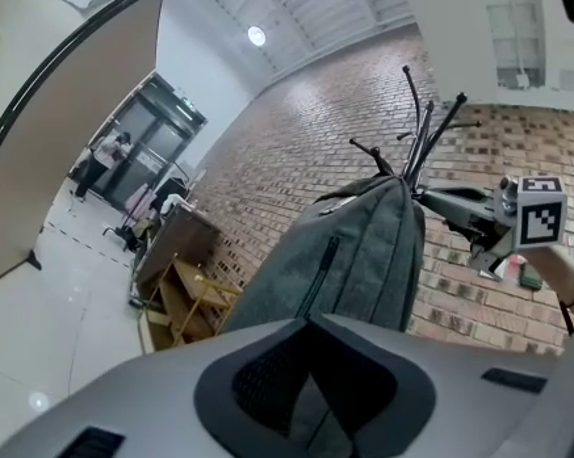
depth of the backpack at (355, 264) - 22 cm
farthest of the surface at (231, 156) and the surface at (288, 169) - the surface at (231, 156)
nearer of the surface at (323, 55) and the surface at (398, 91) - the surface at (398, 91)
sensor-to-surface at (168, 333) distance - 138 cm
